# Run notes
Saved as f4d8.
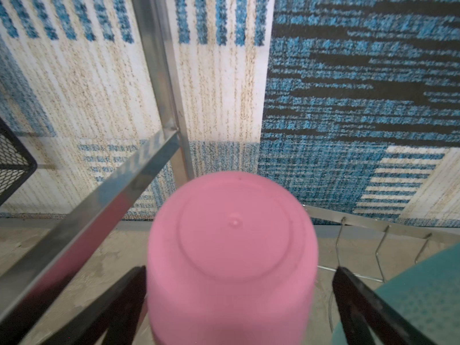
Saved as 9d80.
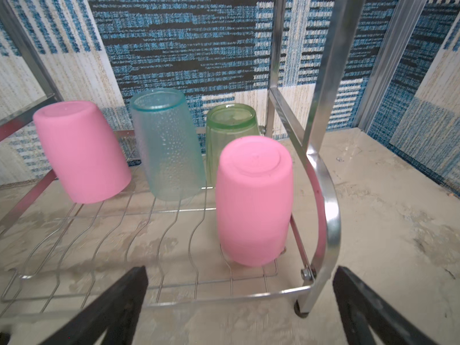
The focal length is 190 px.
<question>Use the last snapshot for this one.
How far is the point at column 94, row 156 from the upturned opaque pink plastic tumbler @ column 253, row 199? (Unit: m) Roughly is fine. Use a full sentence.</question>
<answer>A string stretched from the point at column 94, row 156 to the upturned opaque pink plastic tumbler @ column 253, row 199 would measure 0.20m.</answer>
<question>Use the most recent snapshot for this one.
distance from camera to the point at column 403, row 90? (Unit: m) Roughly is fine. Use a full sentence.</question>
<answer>The distance between the lens and the point at column 403, row 90 is 0.41m.</answer>
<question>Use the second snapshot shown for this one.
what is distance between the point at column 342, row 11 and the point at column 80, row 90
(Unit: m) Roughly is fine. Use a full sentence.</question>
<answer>From the point at column 342, row 11 to the point at column 80, row 90 it is 0.39m.</answer>
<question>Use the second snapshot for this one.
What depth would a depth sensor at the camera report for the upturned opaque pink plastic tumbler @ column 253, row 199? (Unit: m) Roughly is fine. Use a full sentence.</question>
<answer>The distance between the lens and the upturned opaque pink plastic tumbler @ column 253, row 199 is 0.14m.</answer>
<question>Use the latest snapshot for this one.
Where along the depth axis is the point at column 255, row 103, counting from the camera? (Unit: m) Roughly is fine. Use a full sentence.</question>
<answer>Along the camera's viewing axis, the point at column 255, row 103 is 0.43m out.</answer>
